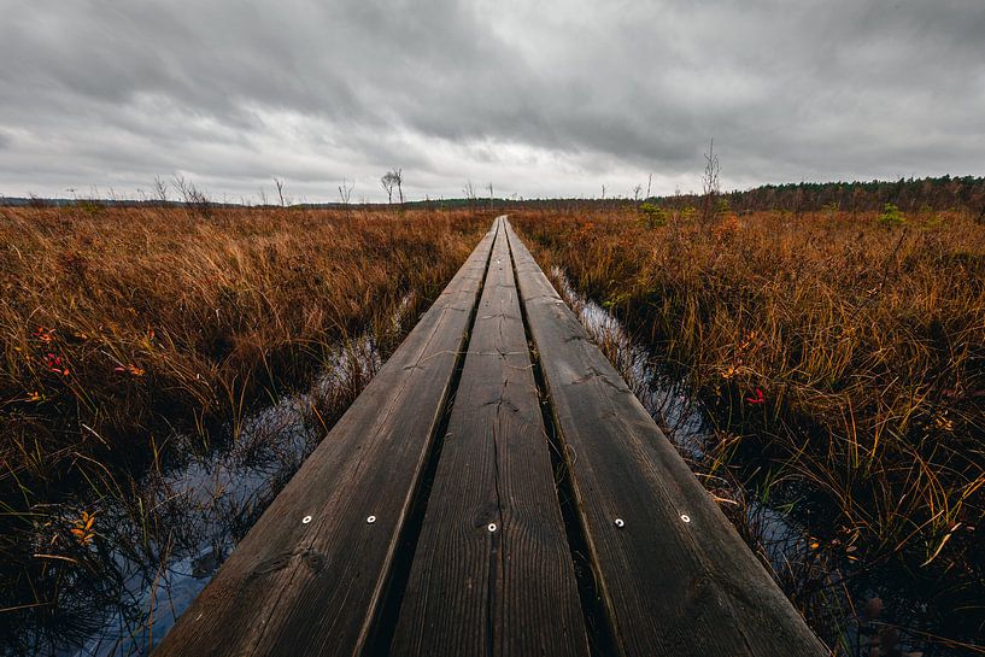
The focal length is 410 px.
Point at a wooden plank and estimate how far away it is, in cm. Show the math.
Location: (333, 508)
Edges: (242, 652), (492, 229)
Size in pixels = √((492 - 242)² + (652 - 229)²) = 491 px
Actual size ≈ 95.4 cm
Depth = focal length · actual size / size in pixels = 410 · 95.4 / 491 = 79.7 cm
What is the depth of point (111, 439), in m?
1.252
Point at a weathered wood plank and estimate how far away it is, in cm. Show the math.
Location: (655, 506)
Edges: (506, 224), (734, 655)
Size in pixels = √((734 - 506)² + (655 - 224)²) = 488 px
Actual size ≈ 94.6 cm
Depth = focal length · actual size / size in pixels = 410 · 94.6 / 488 = 79.5 cm
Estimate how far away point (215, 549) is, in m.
1.021
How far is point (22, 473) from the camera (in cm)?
111.3
